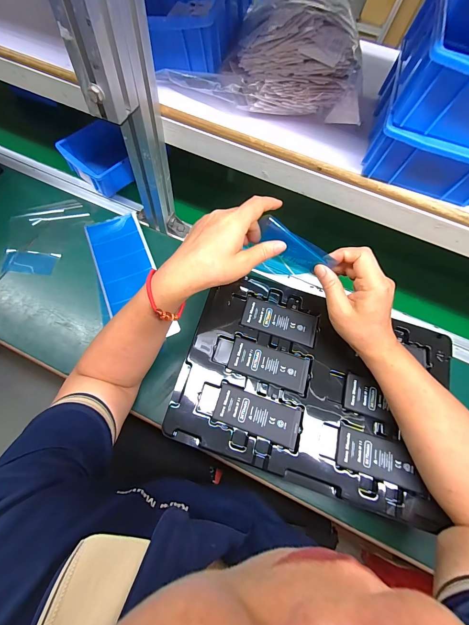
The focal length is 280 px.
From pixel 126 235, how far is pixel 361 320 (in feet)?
1.387

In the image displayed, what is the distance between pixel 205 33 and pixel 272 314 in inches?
13.61

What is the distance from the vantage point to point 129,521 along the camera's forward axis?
24.8cm

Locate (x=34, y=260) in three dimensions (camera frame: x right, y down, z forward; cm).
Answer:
(-36.8, -9.6, 48.8)

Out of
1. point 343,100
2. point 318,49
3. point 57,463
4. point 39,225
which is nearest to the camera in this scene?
point 57,463

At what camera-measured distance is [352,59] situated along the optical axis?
311 mm

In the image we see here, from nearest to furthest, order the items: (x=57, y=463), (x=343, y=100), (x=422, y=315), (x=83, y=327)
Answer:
1. (x=57, y=463)
2. (x=343, y=100)
3. (x=83, y=327)
4. (x=422, y=315)

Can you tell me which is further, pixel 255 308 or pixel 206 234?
pixel 255 308

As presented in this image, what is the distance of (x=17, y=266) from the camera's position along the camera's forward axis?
48.1 cm

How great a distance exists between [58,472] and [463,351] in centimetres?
61.4

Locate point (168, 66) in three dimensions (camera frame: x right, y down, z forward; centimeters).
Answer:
(-8.4, -31.4, 32.5)

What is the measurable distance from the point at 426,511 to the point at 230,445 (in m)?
0.222

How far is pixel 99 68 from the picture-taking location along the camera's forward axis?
0.772 feet

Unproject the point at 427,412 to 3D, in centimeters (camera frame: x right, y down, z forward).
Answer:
(19.9, 10.2, 32.7)

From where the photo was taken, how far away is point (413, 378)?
1.087 feet

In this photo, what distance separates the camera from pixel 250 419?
1.172ft

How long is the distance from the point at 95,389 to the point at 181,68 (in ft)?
1.363

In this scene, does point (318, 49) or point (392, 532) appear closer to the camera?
point (318, 49)

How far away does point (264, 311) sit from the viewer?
40.3cm

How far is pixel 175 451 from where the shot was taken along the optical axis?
486mm

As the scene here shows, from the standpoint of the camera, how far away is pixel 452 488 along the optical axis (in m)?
0.318

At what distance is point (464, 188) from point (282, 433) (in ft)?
1.090
